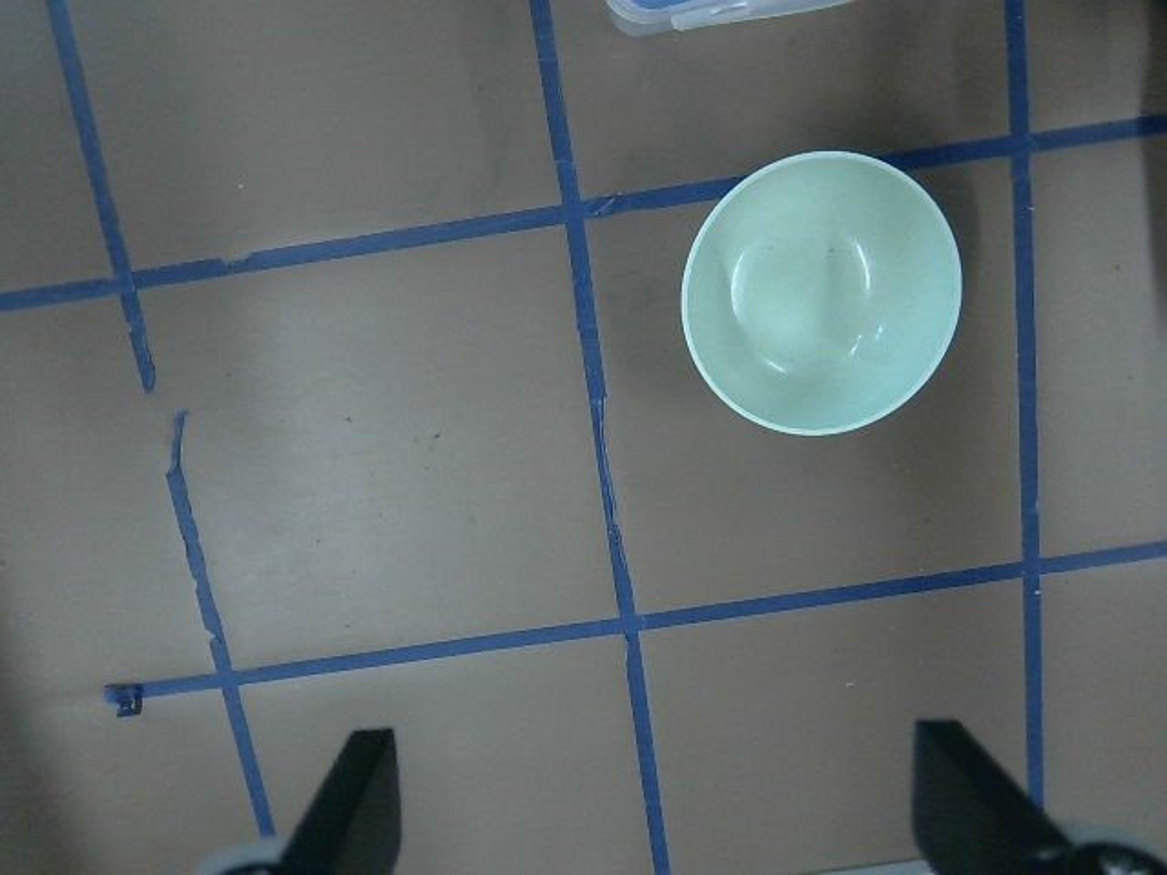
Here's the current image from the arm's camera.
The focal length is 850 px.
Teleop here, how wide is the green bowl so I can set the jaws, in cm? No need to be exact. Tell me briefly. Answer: Looks like 13cm.
